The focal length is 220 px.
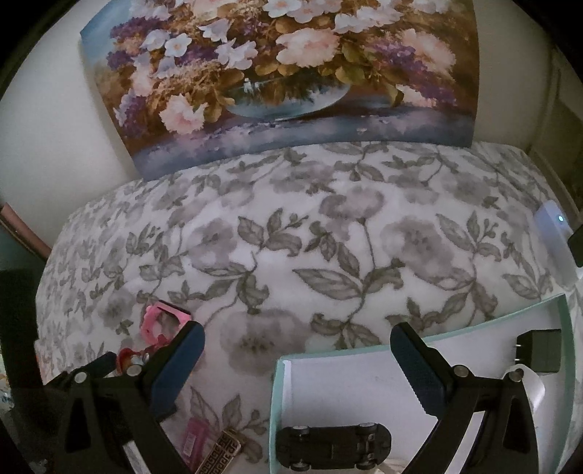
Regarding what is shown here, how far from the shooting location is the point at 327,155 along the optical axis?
0.276 m

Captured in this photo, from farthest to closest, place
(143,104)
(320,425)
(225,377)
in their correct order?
(143,104), (225,377), (320,425)

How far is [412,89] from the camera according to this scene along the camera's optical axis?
203 millimetres

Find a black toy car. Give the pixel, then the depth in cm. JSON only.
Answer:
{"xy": [333, 446], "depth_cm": 10.4}

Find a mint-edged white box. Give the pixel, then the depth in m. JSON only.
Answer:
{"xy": [328, 386], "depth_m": 0.146}

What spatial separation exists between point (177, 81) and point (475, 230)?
0.425 metres

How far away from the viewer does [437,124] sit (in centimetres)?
23.1

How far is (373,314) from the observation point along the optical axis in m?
0.169

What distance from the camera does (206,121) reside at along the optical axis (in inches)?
10.64

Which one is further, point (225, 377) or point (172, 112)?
point (172, 112)

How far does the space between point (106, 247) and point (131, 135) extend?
205 mm

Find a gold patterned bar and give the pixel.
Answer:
[220,452]

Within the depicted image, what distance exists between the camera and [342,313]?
0.573 ft

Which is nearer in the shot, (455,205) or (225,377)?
(225,377)

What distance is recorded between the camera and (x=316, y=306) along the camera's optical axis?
18.2cm

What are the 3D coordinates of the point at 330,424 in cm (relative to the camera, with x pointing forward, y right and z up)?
(13.1, 2.6, -12.4)

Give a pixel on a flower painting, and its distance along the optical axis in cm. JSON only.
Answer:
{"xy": [284, 80], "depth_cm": 22.1}

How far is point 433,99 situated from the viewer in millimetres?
204

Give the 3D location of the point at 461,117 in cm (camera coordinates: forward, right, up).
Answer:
(21.0, 24.0, 20.3)

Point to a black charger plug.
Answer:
(539,352)

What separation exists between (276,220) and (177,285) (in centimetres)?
12.9

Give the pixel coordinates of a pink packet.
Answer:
[195,439]

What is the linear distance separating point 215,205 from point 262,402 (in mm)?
230
